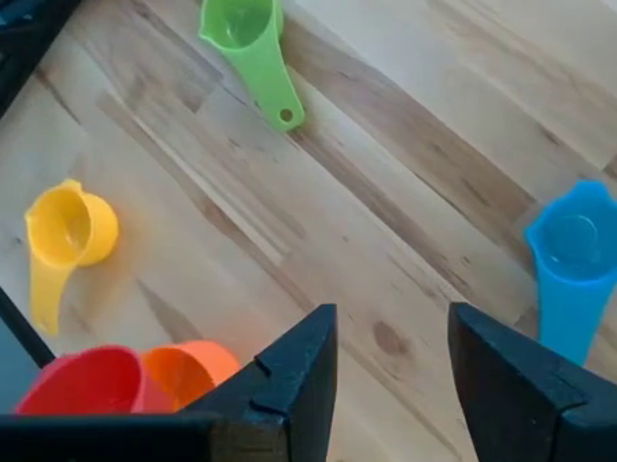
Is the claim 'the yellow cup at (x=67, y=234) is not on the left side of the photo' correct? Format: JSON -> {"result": "no"}
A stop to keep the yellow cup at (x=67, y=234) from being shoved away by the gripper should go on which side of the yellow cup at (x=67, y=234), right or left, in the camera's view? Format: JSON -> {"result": "left"}
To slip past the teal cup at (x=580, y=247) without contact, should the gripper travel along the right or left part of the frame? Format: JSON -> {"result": "left"}
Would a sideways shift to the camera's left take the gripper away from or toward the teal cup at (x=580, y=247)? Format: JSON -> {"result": "away from"}
